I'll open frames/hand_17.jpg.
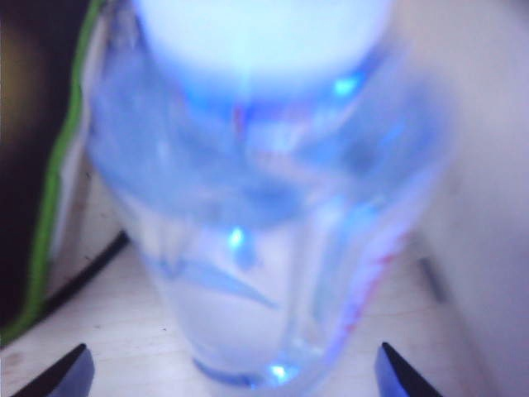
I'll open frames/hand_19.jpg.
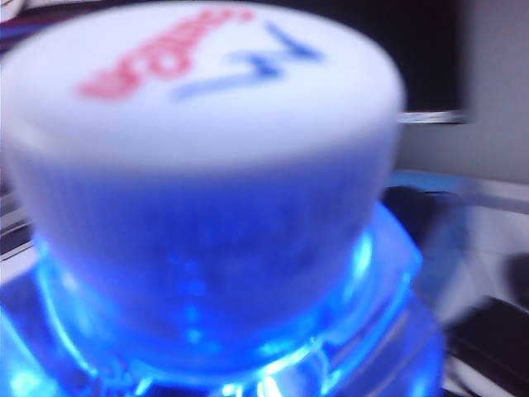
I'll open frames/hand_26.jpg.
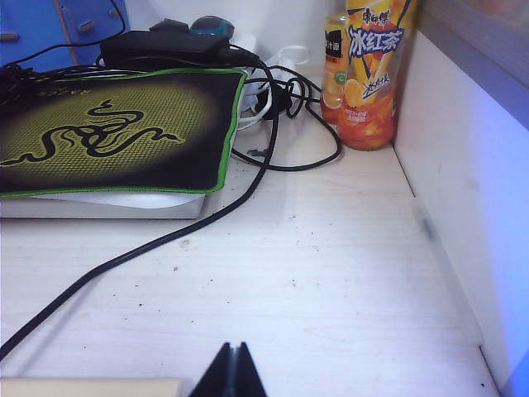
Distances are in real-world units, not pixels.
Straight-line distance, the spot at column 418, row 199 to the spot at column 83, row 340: 11.8 inches.
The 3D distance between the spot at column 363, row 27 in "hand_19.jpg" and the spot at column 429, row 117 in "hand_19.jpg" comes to 4.6 inches.
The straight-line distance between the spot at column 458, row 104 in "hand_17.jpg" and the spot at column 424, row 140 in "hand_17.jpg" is 1.3 inches.
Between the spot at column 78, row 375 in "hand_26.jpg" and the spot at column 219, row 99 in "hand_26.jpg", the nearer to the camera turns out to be the spot at column 78, row 375 in "hand_26.jpg".
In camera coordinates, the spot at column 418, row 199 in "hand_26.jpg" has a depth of 14.0 inches.
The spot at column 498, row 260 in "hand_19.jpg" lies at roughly 19.1 inches from the camera.
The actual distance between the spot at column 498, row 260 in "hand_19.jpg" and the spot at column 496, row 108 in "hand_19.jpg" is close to 7.6 inches.
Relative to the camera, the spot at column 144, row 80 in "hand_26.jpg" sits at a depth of 18.0 inches.
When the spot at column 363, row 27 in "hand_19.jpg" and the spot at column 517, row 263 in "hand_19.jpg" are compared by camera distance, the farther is the spot at column 517, row 263 in "hand_19.jpg".
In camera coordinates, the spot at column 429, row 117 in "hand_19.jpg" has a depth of 15.4 inches.
